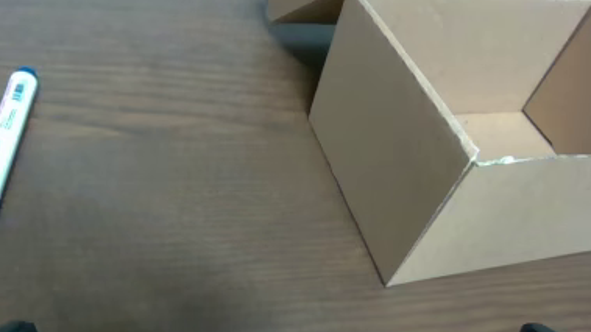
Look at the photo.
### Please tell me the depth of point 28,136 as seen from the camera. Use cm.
28.6

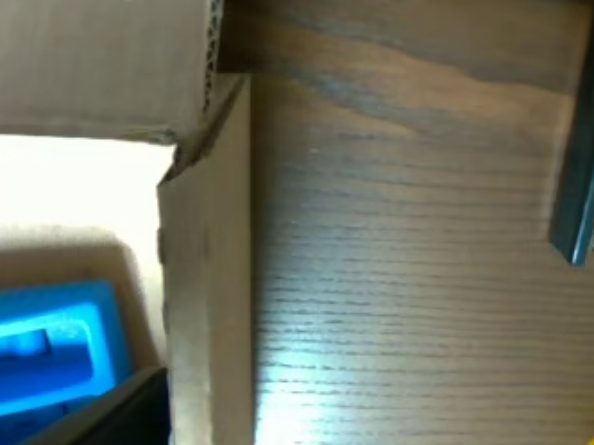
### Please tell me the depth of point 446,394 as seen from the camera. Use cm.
20.8

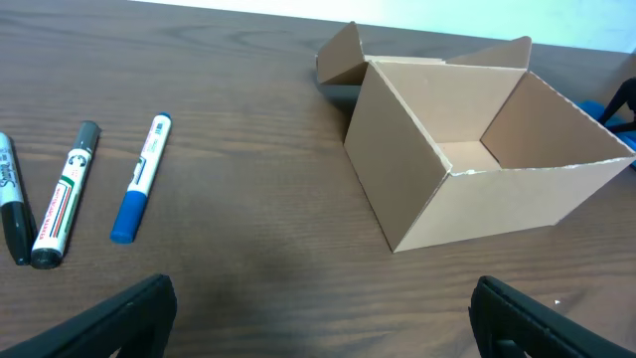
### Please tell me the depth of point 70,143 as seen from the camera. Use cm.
28.1

